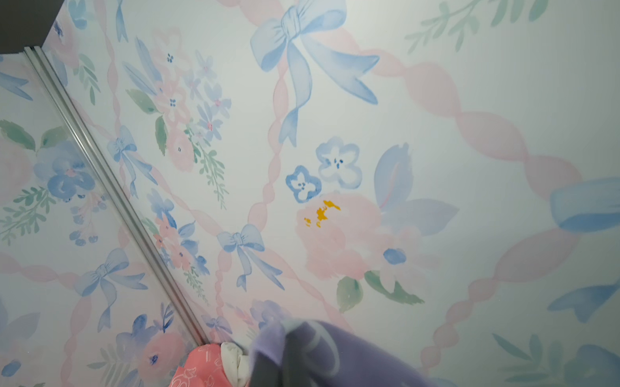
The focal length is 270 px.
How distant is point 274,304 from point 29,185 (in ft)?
2.134

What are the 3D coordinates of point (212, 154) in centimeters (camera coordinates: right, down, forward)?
(-19.3, -7.0, 49.4)

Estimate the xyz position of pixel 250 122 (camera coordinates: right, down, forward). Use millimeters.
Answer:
(-101, -108, 423)

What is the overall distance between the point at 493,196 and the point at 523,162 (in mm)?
41

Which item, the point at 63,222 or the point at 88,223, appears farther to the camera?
the point at 88,223

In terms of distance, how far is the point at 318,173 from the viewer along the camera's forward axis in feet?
1.327

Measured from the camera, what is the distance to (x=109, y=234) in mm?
696

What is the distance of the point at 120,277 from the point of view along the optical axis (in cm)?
70.7

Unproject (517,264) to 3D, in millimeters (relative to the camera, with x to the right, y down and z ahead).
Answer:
(232, 76, 331)

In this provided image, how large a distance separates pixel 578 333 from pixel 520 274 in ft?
0.272

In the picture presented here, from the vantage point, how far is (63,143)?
2.072 feet

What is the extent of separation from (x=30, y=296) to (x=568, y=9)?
973 millimetres

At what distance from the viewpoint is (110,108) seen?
1.921 feet

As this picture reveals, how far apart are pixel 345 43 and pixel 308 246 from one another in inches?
11.82

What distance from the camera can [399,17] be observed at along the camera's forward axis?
0.282 meters

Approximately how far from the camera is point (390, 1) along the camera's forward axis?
0.280 metres

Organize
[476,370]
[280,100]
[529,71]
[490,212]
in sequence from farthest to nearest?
[476,370] > [280,100] > [490,212] > [529,71]

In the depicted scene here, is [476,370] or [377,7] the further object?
[476,370]

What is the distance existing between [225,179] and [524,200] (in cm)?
43.8

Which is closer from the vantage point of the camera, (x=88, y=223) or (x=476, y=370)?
(x=476, y=370)

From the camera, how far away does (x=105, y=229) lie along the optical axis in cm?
69.1

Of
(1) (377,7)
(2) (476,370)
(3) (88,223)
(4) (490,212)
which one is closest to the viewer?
(1) (377,7)

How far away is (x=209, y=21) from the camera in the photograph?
0.382 m
